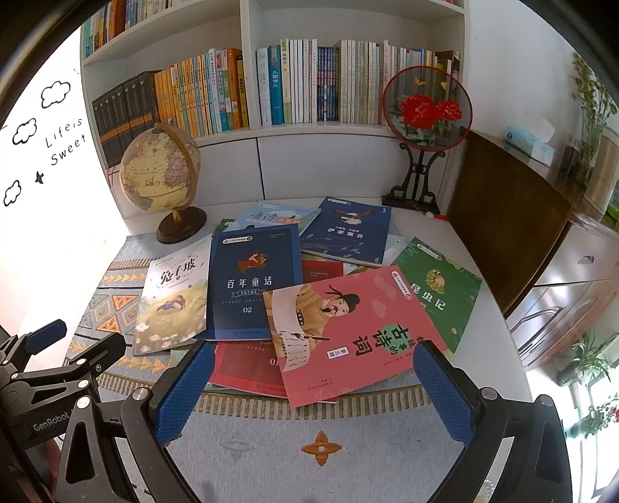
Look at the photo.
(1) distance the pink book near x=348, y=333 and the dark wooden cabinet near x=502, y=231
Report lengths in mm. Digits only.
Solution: 369
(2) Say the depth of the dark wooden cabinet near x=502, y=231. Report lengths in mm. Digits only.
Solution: 356
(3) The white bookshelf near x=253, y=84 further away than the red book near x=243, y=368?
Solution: yes
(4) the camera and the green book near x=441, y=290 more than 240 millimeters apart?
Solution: yes
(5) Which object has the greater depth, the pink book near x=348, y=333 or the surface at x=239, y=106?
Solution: surface at x=239, y=106
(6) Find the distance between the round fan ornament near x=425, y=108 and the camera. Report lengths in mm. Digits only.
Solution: 376
